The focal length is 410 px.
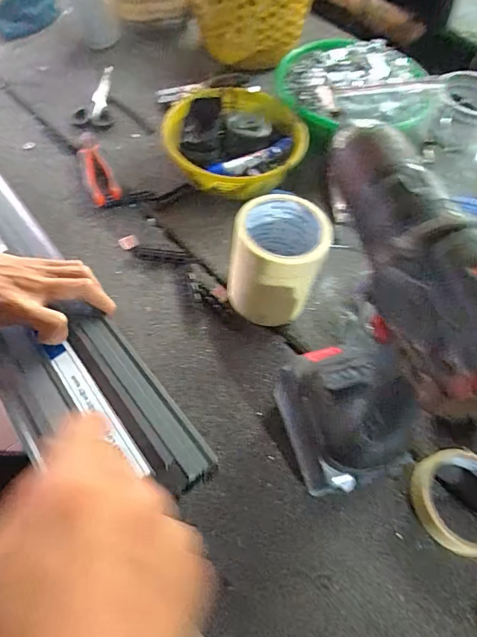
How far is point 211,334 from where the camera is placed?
0.48 m

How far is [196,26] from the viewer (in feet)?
2.64

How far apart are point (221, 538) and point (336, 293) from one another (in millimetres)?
313

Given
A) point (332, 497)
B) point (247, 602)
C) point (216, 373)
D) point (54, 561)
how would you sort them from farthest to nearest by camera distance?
point (216, 373) > point (332, 497) > point (247, 602) > point (54, 561)

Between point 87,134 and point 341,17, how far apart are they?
2.250ft

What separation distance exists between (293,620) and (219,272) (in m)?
0.38

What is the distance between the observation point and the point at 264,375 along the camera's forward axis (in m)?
0.46

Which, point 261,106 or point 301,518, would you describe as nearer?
point 301,518

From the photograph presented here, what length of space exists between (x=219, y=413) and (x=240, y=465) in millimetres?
59

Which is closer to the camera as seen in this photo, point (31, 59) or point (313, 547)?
point (313, 547)

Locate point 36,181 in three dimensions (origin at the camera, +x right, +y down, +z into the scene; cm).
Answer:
(-29.7, -20.1, 59.8)

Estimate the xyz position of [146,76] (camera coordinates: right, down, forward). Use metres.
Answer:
(-0.170, -0.444, 0.766)

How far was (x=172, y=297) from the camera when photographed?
502 millimetres

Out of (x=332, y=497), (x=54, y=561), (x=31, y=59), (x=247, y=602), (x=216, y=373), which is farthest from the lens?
(x=31, y=59)

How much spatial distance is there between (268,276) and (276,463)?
0.19 metres

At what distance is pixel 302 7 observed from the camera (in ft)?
2.39

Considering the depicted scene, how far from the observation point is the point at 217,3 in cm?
70.7

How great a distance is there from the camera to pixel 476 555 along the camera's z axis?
364 mm

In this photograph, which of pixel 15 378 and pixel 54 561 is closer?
pixel 54 561

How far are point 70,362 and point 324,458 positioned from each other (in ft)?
0.78

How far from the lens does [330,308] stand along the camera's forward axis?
0.51 m

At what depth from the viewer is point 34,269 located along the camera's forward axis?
0.37m

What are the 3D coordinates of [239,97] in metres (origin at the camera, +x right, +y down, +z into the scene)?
(0.001, -0.331, 0.626)
